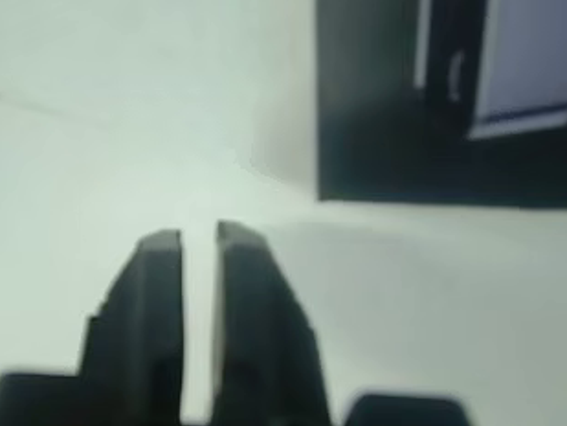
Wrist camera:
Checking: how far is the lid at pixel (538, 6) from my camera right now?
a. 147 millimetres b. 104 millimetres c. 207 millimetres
b.

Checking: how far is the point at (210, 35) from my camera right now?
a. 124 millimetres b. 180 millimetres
a.

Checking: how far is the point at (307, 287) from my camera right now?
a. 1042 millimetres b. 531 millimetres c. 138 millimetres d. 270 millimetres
c.

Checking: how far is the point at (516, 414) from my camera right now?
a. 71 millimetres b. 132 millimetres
b.

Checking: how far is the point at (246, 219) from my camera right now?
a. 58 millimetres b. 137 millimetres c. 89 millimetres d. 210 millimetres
b.

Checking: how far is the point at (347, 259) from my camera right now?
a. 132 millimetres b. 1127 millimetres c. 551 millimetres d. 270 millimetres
a.

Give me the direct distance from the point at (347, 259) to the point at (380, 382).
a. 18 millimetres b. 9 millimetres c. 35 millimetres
c.

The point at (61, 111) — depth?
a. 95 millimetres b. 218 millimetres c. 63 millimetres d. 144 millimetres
d.

